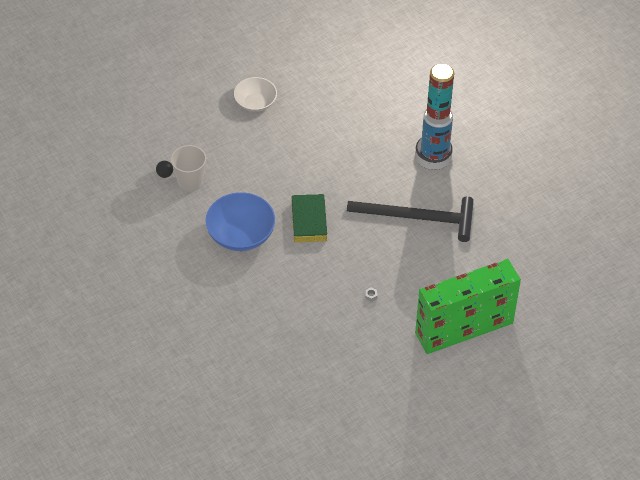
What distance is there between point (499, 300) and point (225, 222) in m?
0.66

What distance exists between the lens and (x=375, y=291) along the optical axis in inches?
149.97

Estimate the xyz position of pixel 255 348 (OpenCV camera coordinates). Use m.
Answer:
(-0.137, 0.231, 3.734)

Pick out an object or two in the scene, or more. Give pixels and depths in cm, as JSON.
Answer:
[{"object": "can", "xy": [436, 136], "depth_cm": 393.5}]

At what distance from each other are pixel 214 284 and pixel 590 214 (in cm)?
86.4

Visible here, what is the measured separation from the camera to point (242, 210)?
3938mm

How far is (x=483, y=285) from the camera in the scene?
363.6cm

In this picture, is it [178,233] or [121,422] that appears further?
[178,233]

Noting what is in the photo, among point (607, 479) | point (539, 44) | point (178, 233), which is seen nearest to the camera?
point (607, 479)

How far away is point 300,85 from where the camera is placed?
164.80 inches

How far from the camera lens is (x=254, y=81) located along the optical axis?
4.16m

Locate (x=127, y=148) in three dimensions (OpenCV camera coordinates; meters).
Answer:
(-0.446, -0.212, 4.064)

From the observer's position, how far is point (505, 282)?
11.946 feet

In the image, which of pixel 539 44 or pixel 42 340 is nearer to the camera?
pixel 42 340

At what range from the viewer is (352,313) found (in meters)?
3.79

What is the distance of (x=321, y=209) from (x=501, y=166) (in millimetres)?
443

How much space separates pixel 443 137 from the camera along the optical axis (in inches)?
155.17

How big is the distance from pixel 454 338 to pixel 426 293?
155mm
